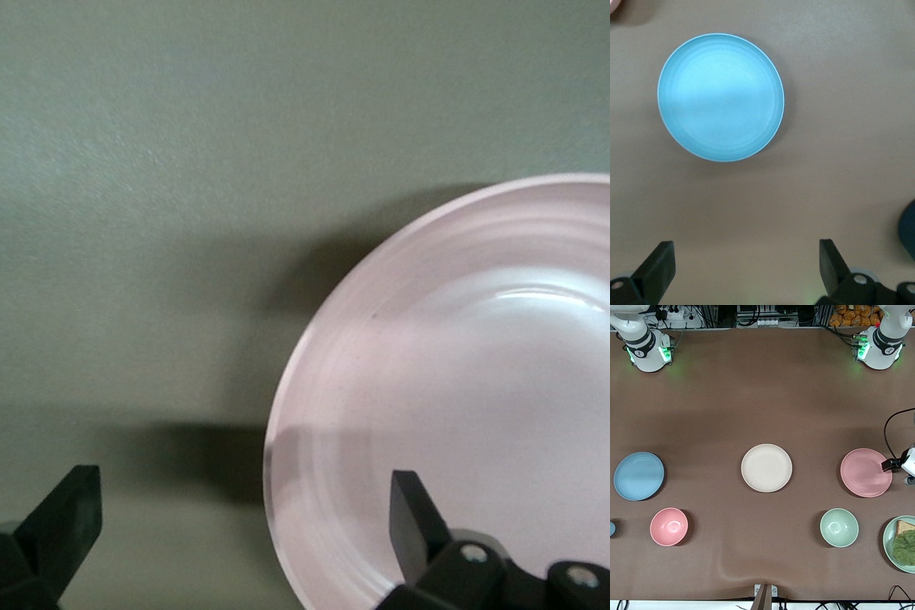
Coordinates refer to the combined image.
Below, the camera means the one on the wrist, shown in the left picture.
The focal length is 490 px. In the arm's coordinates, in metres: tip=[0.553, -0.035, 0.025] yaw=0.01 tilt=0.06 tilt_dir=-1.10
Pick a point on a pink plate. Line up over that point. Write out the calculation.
Pink plate: at (503, 407)
Where the gripper would land: (249, 459)
Gap right in the image ≈ 0.099 m
Gap up in the image ≈ 0.019 m
Image right, in the arm's axes = (cos(yaw), sin(yaw)) = (cos(0.01), sin(0.01)) = (1.000, 0.010)
Image up, in the arm's axes = (-sin(yaw), cos(yaw)) = (-0.010, 1.000)
Move = gap right × image right + gap up × image up = 0.099 × (1.000, 0.010) + 0.019 × (-0.010, 1.000) = (0.099, 0.020) m
Goal = tip + move = (0.553, -0.035) + (0.099, 0.020) = (0.652, -0.015) m
Length of the move = √(0.099² + 0.020²) = 0.101 m
Lined up before moving (within 0.02 m)? 0.101 ≥ 0.02, so no
